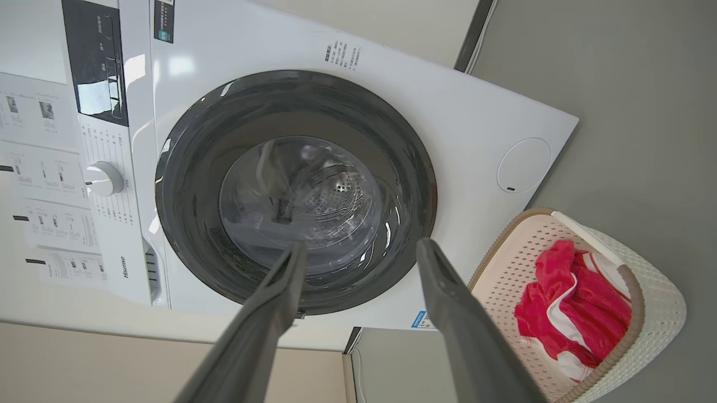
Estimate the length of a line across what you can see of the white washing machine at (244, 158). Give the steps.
Physical size ≈ 80.8 cm
Edge pixels: (80, 143), (537, 187)
Size in the image = √((537 − 80)² + (187 − 143)²) = 459 px
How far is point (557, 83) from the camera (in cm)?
56.7
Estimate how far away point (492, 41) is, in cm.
78.9
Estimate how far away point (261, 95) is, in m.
0.384
